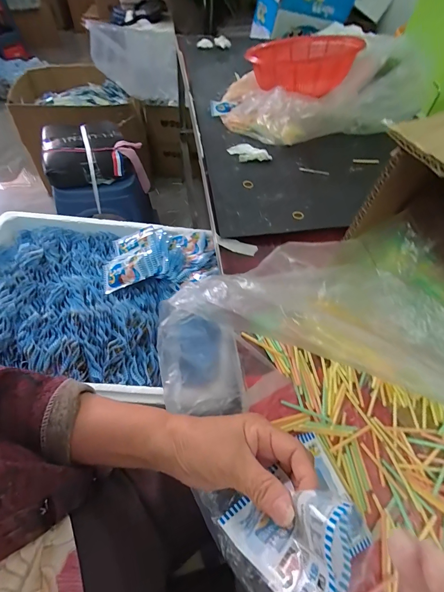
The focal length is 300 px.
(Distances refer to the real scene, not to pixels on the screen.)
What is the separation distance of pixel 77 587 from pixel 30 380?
173mm

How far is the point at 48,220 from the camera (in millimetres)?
715

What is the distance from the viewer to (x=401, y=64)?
0.683 metres

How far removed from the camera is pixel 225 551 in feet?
0.922

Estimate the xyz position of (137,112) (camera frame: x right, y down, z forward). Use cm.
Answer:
(-35.9, -78.2, 126.7)

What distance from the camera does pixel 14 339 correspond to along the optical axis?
554mm

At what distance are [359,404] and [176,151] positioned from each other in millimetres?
1517

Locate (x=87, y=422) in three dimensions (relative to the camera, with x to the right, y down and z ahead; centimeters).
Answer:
(-12.4, 11.6, 27.3)

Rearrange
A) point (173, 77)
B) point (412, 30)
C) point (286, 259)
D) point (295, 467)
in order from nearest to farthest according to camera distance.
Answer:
point (295, 467) → point (286, 259) → point (412, 30) → point (173, 77)

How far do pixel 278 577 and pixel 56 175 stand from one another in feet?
3.481

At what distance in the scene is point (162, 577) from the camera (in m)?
0.305

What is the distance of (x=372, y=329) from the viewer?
298 mm

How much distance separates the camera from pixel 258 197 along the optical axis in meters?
0.598

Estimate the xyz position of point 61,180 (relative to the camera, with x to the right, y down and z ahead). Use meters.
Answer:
(-0.503, -0.361, 0.930)

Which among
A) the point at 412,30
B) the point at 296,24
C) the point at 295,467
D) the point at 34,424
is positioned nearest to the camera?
the point at 295,467

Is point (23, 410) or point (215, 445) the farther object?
point (23, 410)

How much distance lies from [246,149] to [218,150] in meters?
0.065

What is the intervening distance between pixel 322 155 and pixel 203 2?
2.275 metres

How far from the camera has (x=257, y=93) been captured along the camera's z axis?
76.4 cm

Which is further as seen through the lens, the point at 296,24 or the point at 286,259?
the point at 296,24

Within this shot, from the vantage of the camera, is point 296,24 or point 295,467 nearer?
point 295,467

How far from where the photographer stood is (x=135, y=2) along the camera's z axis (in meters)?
1.858

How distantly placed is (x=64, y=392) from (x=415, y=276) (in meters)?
0.409
